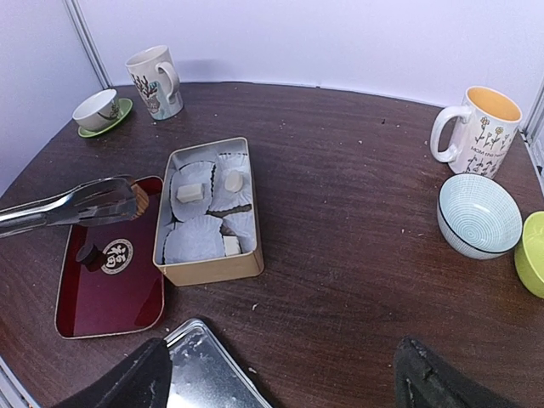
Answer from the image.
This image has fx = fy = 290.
The side-to-side move that centers the gripper on the striped bowl at <480, 224> is 0.253m right.
The remaining forward travel before the fingers are even with the striped bowl at <480, 224> is 0.200m.
